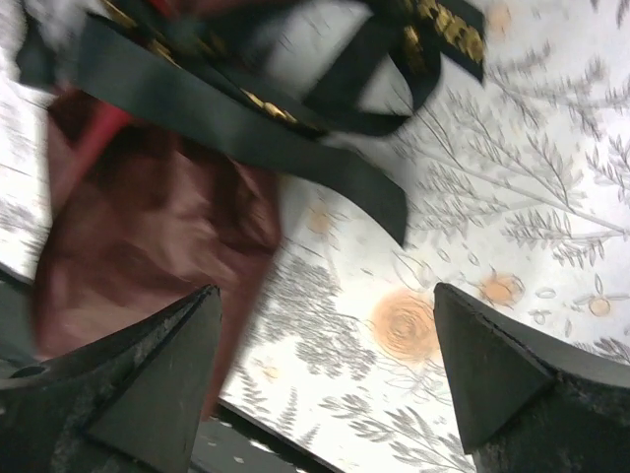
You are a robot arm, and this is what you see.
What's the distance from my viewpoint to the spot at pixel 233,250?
Somewhere near 210 mm.
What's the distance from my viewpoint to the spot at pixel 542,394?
Somewhere near 72 mm.
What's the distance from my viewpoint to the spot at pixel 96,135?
Somewhere near 187 mm.
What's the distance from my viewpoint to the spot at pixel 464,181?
Somewhere near 216 mm.
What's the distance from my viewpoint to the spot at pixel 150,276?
Somewhere near 221 mm.
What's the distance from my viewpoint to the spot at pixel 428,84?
Somewhere near 207 mm.
